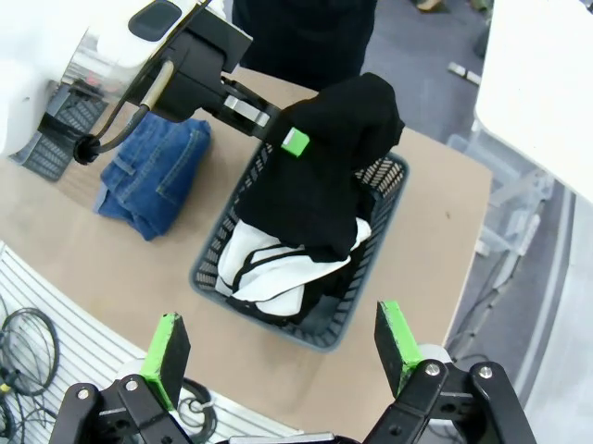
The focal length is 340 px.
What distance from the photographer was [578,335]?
3.595 feet

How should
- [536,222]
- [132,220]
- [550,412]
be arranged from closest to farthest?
[132,220], [550,412], [536,222]

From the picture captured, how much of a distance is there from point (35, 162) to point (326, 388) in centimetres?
70.0

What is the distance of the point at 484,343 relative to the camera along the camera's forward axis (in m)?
1.365

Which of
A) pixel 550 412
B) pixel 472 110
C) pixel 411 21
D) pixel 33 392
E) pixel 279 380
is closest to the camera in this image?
pixel 279 380

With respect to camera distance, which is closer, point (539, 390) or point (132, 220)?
point (132, 220)

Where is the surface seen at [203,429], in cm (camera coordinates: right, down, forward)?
(-19.8, 42.8, 61.4)

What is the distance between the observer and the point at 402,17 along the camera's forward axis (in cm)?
184.0

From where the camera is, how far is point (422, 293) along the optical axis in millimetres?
555

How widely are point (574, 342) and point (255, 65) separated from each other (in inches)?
67.09

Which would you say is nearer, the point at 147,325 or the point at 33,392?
the point at 147,325

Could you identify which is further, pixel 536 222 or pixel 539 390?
pixel 536 222

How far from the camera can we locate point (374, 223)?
1.829ft

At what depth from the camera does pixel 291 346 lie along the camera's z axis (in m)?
0.537

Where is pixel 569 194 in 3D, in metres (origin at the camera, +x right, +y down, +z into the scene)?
(1.612, -0.207, 1.508)

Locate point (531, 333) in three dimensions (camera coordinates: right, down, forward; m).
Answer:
(1.196, 0.528, 1.358)

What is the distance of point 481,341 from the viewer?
136.8 cm

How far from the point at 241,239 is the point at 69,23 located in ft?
1.142

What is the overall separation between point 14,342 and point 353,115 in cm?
97.0

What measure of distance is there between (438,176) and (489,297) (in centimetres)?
112.5

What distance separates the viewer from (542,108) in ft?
2.207

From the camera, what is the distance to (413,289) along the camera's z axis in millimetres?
557

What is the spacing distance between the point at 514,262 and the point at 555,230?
397mm
